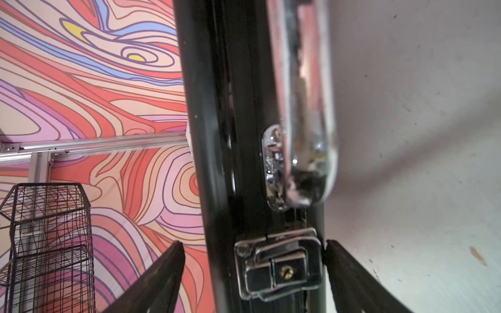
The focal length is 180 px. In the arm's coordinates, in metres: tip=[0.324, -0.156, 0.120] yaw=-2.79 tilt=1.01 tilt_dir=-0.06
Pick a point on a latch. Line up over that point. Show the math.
Latch: at (277, 260)
Going straight down, the gripper lands at: (251, 253)
Gap right in the picture: about 0.018 m
Gap up in the picture: about 0.006 m, after correcting for the viewing angle (in raw pixels, the point is below the landing spot)
Picture right, in the arm's axes = (cos(yaw), sin(yaw)) = (cos(-2.79), sin(-2.79)) = (-0.939, -0.344)
Picture up, in the arm's axes = (-sin(yaw), cos(yaw)) = (0.344, -0.939)
Move = gap right * picture right + gap up * picture up = 0.018 * (-0.939, -0.344) + 0.006 * (0.344, -0.939) = (-0.015, -0.012) m
Goal = tip + move = (0.324, -0.156) + (-0.015, -0.012) = (0.309, -0.168) m
Length of the move = sqrt((-0.015)^2 + (-0.012)^2) = 0.019 m
Lined up before moving (within 0.02 m)? 0.019 < 0.02, so yes
